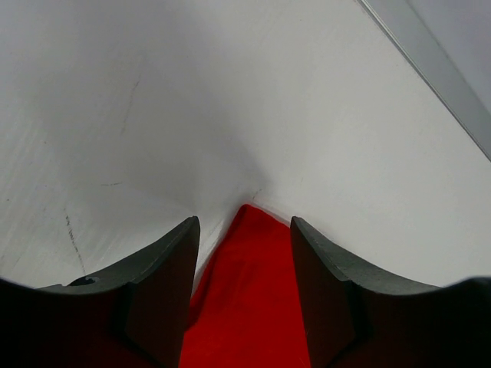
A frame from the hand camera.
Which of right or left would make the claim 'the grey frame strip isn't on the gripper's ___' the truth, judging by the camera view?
left

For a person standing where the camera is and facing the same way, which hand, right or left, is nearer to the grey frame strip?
right

